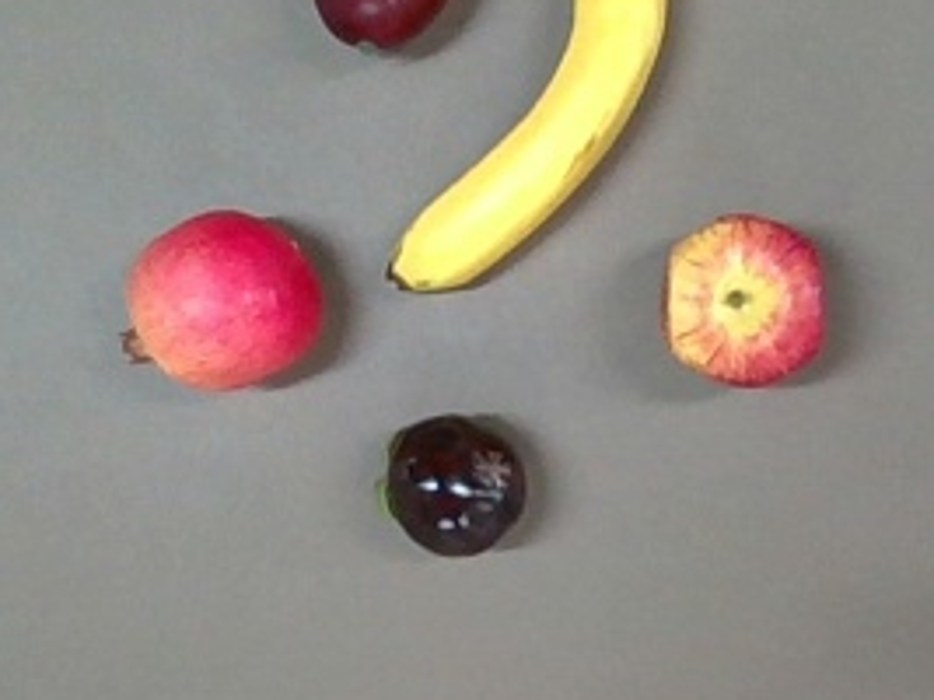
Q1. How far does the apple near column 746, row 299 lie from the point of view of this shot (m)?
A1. 0.534 m

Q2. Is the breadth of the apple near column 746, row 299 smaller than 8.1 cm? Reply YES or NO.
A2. YES

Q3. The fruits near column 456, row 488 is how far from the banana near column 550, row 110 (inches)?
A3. 6.3 in

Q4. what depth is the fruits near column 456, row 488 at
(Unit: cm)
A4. 56.7 cm

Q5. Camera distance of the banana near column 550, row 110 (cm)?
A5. 56.0 cm

